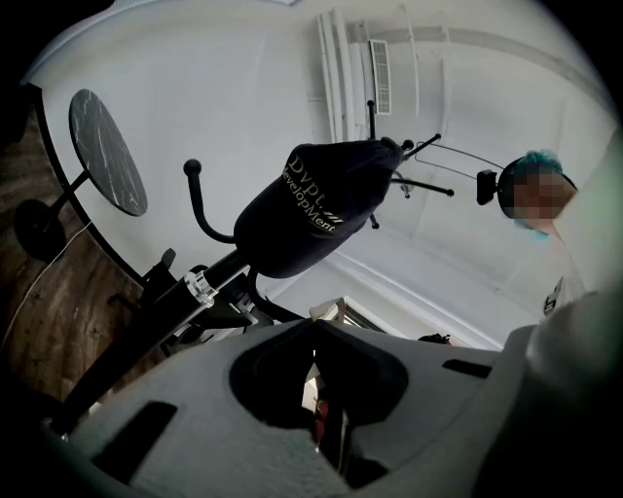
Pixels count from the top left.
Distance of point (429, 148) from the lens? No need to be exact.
Approx. 106 centimeters.
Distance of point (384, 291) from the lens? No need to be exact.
Approx. 153 centimeters.
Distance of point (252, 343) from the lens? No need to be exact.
Approx. 7 centimeters.
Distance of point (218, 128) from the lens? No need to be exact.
Approx. 96 centimeters.
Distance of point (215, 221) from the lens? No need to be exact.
Approx. 135 centimeters.
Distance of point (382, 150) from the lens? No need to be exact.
Approx. 11 centimeters.
